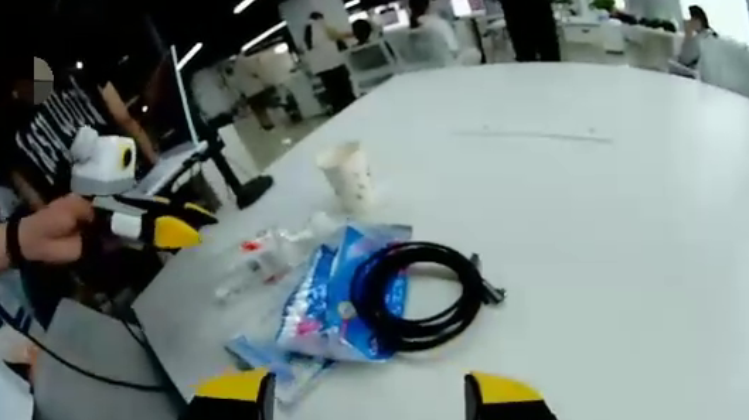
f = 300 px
Query: Does the black stand near (232, 178) appear to the left or to the right of the paper cup in the frame?
Result: Left
Query: Based on the image, is the paper cup less than 5 inches across? Answer yes or no.
Result: Yes
Query: Does sliding the paper cup across to the black stand near (232, 178) bring it closer to the camera or take it farther from the camera?
Result: Farther
